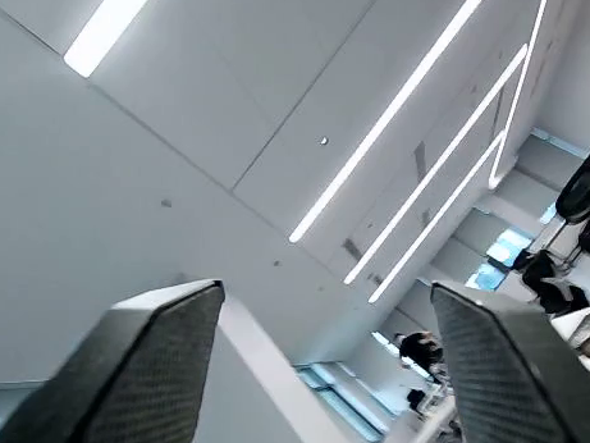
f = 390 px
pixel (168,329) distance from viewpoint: 2.8 inches
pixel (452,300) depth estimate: 3.3 inches
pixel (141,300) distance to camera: 3.0 inches
